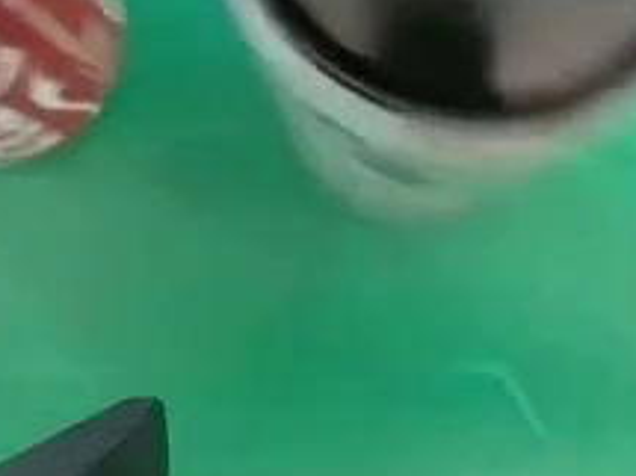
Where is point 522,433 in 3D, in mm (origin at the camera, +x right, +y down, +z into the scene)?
(57, 55, 262)

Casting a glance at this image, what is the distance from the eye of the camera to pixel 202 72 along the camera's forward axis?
0.901 ft

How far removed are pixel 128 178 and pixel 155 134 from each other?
0.047 feet

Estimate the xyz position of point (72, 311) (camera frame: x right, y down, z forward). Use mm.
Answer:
(-66, 21, 274)

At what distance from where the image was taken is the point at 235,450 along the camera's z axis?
0.880 ft

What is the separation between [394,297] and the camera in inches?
10.49

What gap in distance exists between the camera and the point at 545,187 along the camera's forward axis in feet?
0.87

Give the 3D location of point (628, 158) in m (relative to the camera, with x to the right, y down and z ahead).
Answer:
(0.087, -0.022, 0.263)

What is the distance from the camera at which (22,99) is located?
212 mm

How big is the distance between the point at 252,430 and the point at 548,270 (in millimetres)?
93

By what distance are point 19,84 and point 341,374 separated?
11.4 cm

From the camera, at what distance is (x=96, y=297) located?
27.4cm

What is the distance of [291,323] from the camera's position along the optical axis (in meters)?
0.27

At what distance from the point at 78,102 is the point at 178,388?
0.08 m

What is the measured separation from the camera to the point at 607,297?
262mm

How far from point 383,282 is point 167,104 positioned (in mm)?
77

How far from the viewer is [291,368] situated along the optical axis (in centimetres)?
26.8
